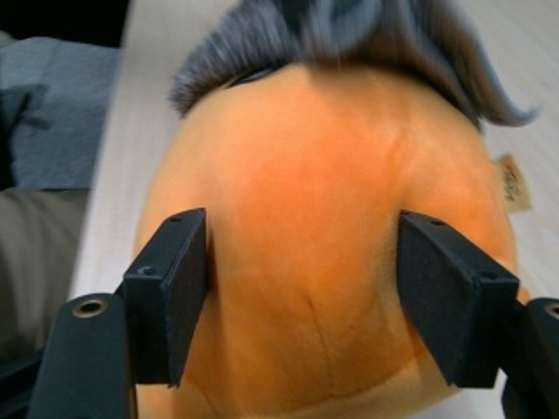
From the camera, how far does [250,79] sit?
132 mm

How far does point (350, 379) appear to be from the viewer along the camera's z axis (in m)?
0.088

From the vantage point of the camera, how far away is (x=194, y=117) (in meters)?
0.124

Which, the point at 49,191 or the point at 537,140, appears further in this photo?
the point at 49,191

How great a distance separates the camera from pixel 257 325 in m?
0.088

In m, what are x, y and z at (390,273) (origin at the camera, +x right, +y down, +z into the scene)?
(0.026, 0.015, 0.092)

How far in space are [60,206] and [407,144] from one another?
28.8 centimetres

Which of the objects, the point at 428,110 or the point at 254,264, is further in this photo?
the point at 428,110

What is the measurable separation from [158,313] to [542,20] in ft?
1.675

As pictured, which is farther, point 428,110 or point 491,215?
point 428,110

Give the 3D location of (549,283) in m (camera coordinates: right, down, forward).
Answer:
(0.137, 0.038, 0.198)

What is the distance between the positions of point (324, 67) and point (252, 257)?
0.068 m

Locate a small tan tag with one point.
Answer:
[510, 185]

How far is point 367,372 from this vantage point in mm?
88

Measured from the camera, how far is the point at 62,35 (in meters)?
1.204

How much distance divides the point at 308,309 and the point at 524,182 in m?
0.217

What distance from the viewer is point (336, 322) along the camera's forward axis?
87 millimetres

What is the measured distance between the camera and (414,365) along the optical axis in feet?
0.293
